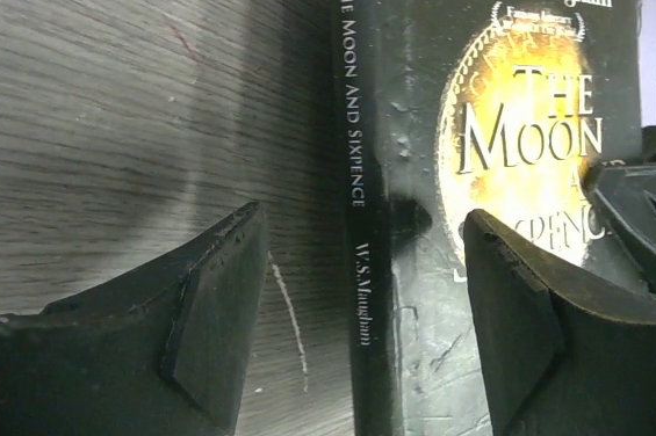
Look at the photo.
The Euclidean distance from the gripper fingertips to the black book is 2.5 inches.
